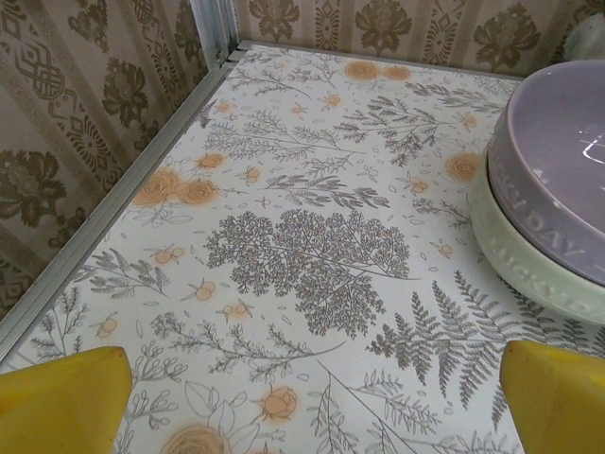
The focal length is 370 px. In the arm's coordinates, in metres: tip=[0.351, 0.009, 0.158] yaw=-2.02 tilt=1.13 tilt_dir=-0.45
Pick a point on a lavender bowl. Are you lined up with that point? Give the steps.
Lavender bowl: at (546, 146)
Spot straight below the gripper: (315, 448)
Offset right in the image ≈ 0.159 m
Offset up in the image ≈ 0.162 m
Image right, in the arm's axes = (cos(yaw), sin(yaw)) = (cos(-2.02), sin(-2.02)) = (-0.434, -0.901)
Image up, in the arm's axes = (-sin(yaw), cos(yaw)) = (0.901, -0.434)
Move = offset right × image right + offset up × image up = 0.159 × (-0.434, -0.901) + 0.162 × (0.901, -0.434) = (0.077, -0.214) m
Goal = tip + move = (0.351, 0.009) + (0.077, -0.214) = (0.428, -0.205) m
Length of the move = √(0.077² + (-0.214)²) = 0.227 m
Lined up (within 0.02 m)? 0.227 ≥ 0.02, so no
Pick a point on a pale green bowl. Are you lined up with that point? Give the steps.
Pale green bowl: at (539, 278)
Spot straight below the gripper: (315, 448)
Offset right in the image ≈ 0.127 m
Offset up in the image ≈ 0.072 m
Image right, in the arm's axes = (cos(yaw), sin(yaw)) = (cos(-2.02), sin(-2.02)) = (-0.434, -0.901)
Image up, in the arm's axes = (-sin(yaw), cos(yaw)) = (0.901, -0.434)
Move = offset right × image right + offset up × image up = 0.127 × (-0.434, -0.901) + 0.072 × (0.901, -0.434) = (0.010, -0.146) m
Goal = tip + move = (0.351, 0.009) + (0.010, -0.146) = (0.361, -0.137) m
Length of the move = √(0.010² + (-0.146)²) = 0.146 m
Lined up (within 0.02 m)? 0.146 ≥ 0.02, so no
